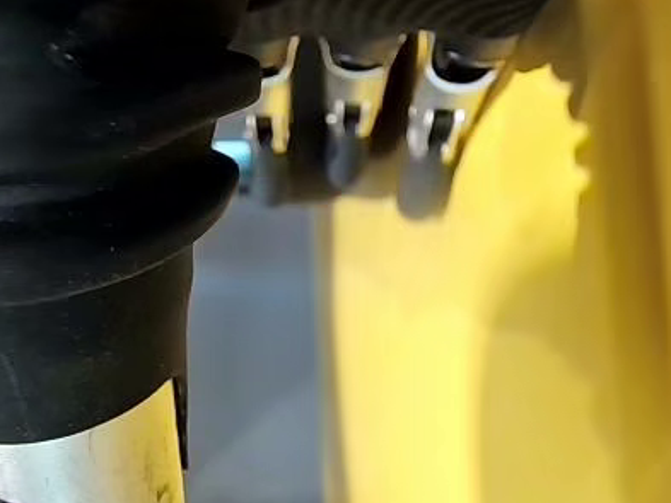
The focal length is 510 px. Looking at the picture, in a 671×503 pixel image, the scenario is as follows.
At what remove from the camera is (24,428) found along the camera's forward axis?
68mm

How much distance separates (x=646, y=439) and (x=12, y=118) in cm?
12.9

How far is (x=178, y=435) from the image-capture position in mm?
86

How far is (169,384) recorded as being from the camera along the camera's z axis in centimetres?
7.7

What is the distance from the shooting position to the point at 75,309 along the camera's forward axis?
2.33 inches

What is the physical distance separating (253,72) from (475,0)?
0.043 m

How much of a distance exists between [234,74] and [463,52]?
59 mm

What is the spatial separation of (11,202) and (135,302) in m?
0.020

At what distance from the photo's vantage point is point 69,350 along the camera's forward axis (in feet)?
0.205

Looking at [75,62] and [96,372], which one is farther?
[96,372]

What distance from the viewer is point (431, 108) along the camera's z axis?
5.21 inches

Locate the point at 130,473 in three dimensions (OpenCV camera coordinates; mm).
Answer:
(-32, 35, 79)

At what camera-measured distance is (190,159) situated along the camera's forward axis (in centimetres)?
6.3

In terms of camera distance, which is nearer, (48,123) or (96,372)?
(48,123)

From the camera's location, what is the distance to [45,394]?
0.215 ft

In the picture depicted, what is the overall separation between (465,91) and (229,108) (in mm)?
75

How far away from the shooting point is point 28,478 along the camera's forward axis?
0.072 meters

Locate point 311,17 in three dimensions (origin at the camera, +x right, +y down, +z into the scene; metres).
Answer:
(-0.004, -0.039, 0.085)

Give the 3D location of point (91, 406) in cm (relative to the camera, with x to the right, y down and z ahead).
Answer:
(-3.4, 2.2, 6.9)

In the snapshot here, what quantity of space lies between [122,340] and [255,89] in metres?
0.038

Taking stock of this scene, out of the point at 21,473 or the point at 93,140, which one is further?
the point at 21,473
